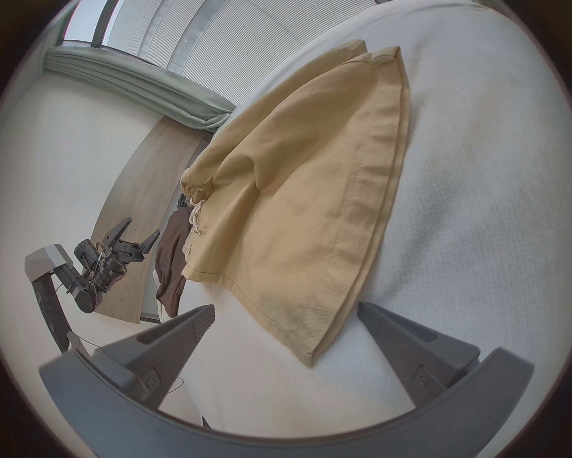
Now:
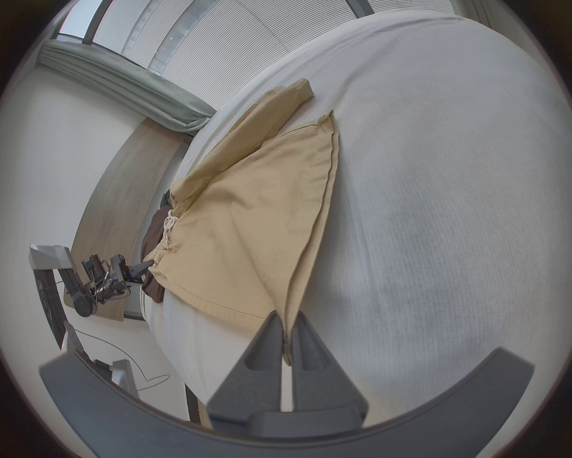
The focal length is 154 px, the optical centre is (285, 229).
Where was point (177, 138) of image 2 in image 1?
[196, 135]
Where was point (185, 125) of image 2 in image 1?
[204, 122]
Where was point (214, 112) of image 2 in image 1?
[234, 107]
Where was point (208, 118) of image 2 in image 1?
[228, 114]
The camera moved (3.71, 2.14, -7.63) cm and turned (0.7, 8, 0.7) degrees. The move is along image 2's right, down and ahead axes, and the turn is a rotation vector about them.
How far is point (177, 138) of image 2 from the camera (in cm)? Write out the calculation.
In image 1: (196, 135)
Lens distortion: too large to triangulate
Estimated depth ≈ 100.9 cm
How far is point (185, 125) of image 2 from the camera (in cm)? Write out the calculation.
In image 1: (204, 122)
Lens distortion: too large to triangulate
Estimated depth ≈ 95.5 cm
